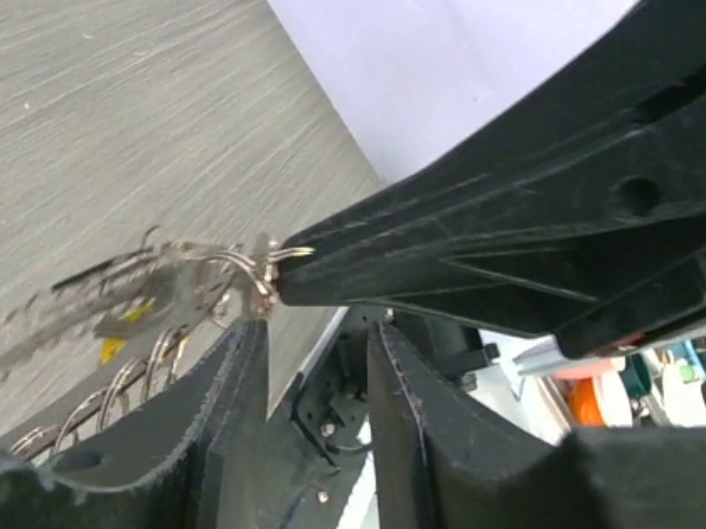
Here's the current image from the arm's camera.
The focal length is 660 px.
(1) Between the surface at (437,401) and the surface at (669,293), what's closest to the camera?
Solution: the surface at (437,401)
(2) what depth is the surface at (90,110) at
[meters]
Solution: roughly 0.473 m
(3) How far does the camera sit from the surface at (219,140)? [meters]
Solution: roughly 0.580 m
